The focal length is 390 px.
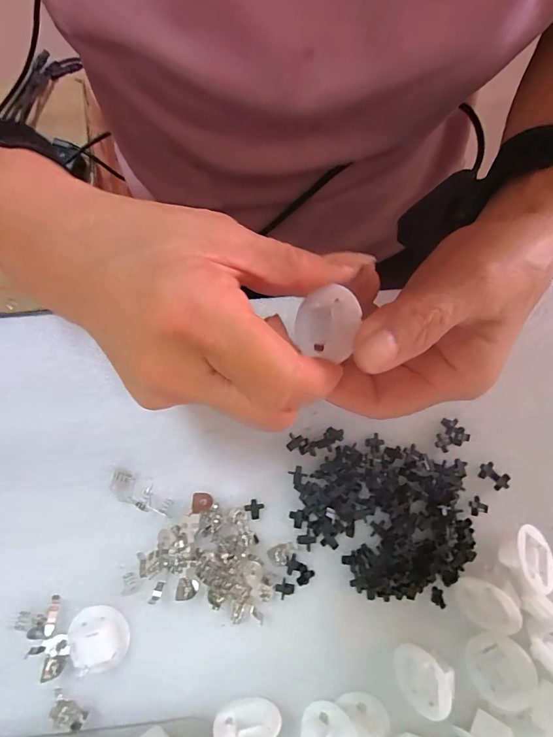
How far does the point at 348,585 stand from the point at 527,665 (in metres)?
0.093

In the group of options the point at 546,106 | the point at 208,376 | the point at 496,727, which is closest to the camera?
the point at 208,376

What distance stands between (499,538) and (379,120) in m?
0.256

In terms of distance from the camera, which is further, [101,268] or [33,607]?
[33,607]

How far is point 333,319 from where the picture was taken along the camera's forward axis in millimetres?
163

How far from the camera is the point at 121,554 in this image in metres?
0.219

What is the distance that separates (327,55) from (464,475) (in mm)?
240

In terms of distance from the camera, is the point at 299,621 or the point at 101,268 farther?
the point at 299,621

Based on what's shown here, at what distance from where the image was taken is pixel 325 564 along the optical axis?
0.724 ft

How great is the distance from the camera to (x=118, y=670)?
8.29 inches

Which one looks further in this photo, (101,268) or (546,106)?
(546,106)

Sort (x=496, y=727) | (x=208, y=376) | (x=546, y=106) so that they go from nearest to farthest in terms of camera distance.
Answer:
(x=208, y=376)
(x=496, y=727)
(x=546, y=106)

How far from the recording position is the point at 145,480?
0.734 feet

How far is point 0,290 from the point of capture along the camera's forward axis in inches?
20.50

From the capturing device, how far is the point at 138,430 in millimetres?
228

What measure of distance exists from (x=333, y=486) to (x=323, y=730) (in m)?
0.119

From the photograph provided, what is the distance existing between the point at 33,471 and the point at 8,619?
7.8 cm

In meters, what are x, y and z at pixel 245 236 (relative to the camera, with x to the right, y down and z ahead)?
(-0.012, -0.052, 0.153)

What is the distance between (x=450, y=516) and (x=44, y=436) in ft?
0.764

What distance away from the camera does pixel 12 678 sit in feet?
0.687

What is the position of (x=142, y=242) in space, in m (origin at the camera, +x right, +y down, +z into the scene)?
(-0.046, -0.043, 0.135)

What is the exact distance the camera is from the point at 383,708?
213mm

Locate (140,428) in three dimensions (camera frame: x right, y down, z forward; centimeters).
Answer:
(-7.9, 3.5, 22.8)
